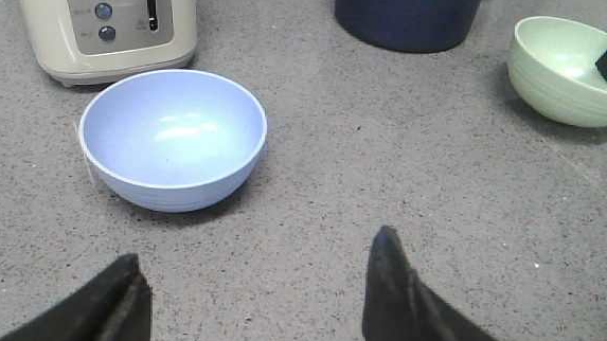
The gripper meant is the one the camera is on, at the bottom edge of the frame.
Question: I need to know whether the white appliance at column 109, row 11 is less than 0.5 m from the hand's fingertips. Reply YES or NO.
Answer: YES.

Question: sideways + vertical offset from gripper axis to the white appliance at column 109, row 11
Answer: 0.125 m to the left, then 0.050 m up.

